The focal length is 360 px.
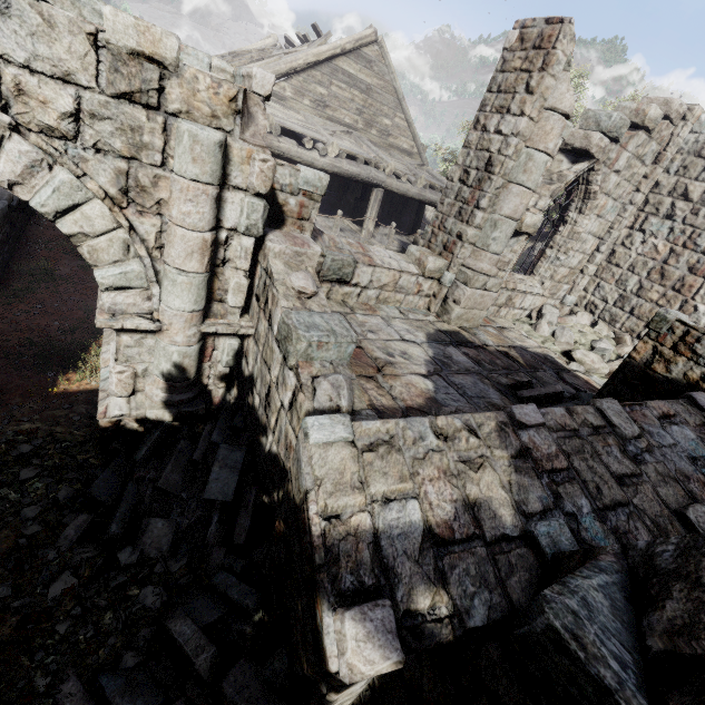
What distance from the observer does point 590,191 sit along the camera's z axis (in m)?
8.77

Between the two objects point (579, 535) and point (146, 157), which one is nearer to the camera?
point (579, 535)

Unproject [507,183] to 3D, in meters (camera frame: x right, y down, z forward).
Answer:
(3.05, -3.33, 7.02)

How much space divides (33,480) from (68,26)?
4.74 metres

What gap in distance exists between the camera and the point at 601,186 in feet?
28.8

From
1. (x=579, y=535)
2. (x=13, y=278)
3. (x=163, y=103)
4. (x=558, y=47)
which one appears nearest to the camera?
(x=579, y=535)

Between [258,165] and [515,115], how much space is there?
523 cm

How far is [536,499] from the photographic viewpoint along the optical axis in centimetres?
245

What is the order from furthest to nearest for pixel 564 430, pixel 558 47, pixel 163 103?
pixel 558 47 > pixel 163 103 > pixel 564 430

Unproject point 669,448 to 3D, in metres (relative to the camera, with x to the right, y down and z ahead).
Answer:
(2.78, 0.84, 3.12)

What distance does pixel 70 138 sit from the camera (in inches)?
130

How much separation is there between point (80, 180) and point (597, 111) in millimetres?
9953

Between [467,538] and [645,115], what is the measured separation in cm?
1061

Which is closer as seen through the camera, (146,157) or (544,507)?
(544,507)

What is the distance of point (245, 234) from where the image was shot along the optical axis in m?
4.48

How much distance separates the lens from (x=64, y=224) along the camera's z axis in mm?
3602

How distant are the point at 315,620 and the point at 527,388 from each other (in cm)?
519

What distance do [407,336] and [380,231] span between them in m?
9.72

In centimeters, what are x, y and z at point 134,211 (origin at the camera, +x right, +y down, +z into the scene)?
(-235, -152, 384)

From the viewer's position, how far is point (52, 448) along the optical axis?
4.80m

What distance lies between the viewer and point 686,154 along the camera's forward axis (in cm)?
880

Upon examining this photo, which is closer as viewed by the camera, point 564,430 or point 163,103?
point 564,430

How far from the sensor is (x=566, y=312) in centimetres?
1109
